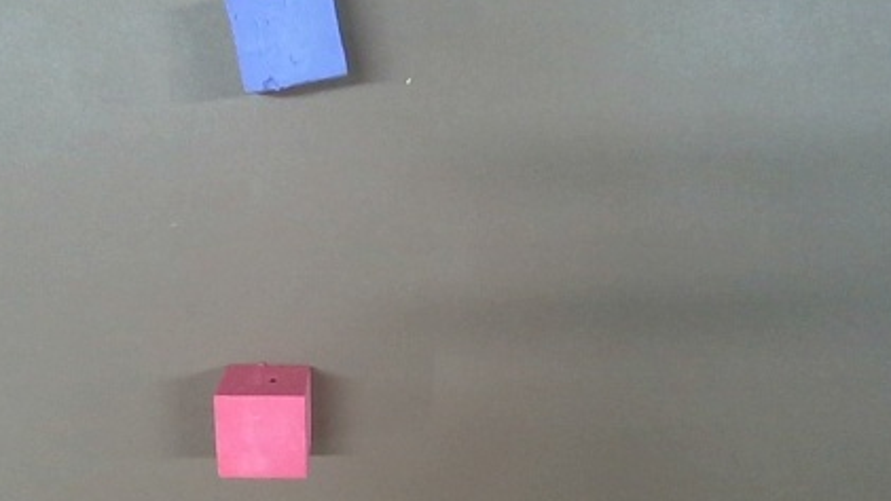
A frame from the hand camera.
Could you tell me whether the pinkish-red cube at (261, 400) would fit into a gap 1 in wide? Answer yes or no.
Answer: No.
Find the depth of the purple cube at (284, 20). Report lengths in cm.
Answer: 47.0 cm.
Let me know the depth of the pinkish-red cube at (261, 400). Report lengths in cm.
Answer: 53.3 cm.
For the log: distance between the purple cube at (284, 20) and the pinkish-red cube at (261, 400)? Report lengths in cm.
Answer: 23.4 cm.
